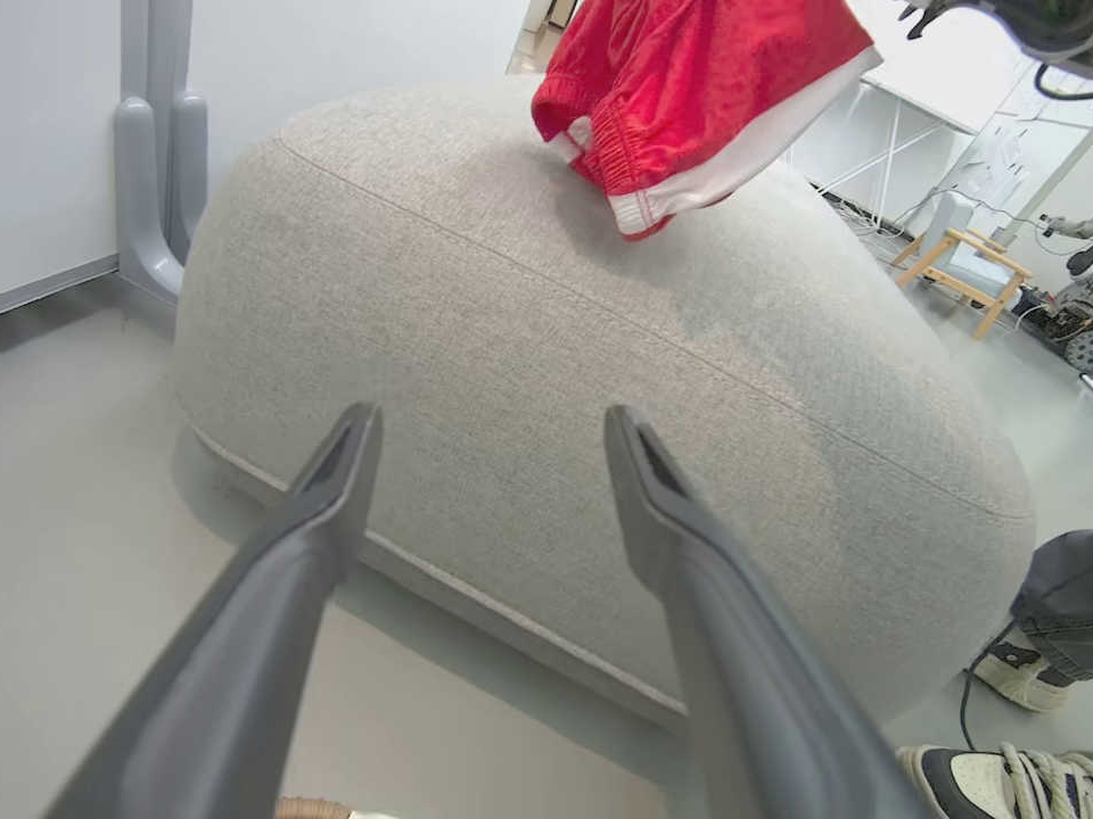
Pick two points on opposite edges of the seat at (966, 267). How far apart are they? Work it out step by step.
True span: about 56.7 cm
Endpoints: (922, 234), (1012, 302)
Span in pixels = sqrt((1012 - 922)^2 + (302 - 234)^2) = 113 px
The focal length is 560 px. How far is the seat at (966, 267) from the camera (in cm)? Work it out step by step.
Distance = focal length * true span / span in pixels = 560 * 56.7 / 113 = 281.0 cm
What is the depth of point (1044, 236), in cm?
293.8
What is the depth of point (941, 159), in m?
3.123
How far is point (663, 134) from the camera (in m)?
0.261
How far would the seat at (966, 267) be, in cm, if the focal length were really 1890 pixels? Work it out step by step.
Distance = focal length * true span / span in pixels = 1890 * 56.7 / 113 = 948.3 cm
